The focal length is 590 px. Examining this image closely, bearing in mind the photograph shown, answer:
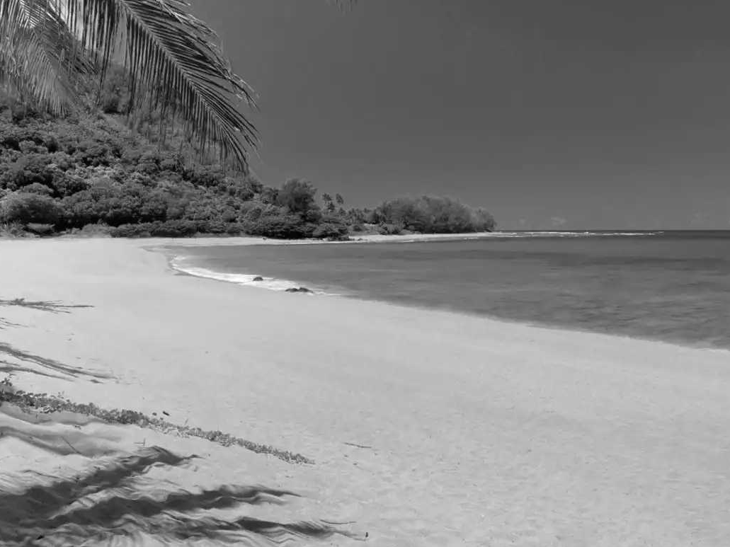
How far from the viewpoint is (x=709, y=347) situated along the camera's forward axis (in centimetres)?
1268

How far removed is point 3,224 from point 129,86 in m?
61.4

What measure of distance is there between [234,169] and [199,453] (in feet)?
8.37

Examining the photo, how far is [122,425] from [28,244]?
44.8m

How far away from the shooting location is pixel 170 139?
445 cm

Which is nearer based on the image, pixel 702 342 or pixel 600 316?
pixel 702 342

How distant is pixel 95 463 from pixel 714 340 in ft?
45.2

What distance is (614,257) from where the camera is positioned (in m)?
53.3

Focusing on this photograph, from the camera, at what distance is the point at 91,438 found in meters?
5.33

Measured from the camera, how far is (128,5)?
168 inches

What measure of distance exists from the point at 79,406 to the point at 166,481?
2010 millimetres

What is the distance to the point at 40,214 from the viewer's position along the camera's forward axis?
61453 mm

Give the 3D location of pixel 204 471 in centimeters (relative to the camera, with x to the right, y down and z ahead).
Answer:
(-121, 157, 507)

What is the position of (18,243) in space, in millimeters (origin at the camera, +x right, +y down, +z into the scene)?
(-24128, -2348, 47303)

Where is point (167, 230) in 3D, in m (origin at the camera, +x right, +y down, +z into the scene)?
(-22.09, -5.24, 73.79)

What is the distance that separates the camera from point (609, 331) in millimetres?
15196

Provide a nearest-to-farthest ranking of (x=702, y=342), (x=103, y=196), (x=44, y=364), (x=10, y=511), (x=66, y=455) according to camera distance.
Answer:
(x=10, y=511) → (x=66, y=455) → (x=44, y=364) → (x=702, y=342) → (x=103, y=196)

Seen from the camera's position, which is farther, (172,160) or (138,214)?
(138,214)

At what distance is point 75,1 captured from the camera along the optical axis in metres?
4.34

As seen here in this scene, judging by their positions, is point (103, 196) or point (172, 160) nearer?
point (172, 160)

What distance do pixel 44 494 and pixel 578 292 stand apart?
75.2ft

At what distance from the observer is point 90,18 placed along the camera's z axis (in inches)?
171

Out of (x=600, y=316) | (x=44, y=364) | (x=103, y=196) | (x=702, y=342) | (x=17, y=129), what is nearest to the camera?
(x=44, y=364)
